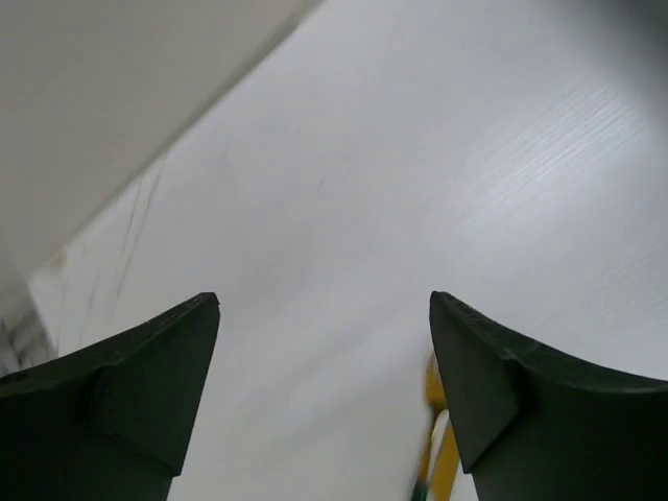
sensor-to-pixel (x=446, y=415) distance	32.3 centimeters
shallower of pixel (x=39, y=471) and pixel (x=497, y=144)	pixel (x=39, y=471)
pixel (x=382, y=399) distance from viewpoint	34.1 centimeters
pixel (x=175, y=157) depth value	42.1 centimeters
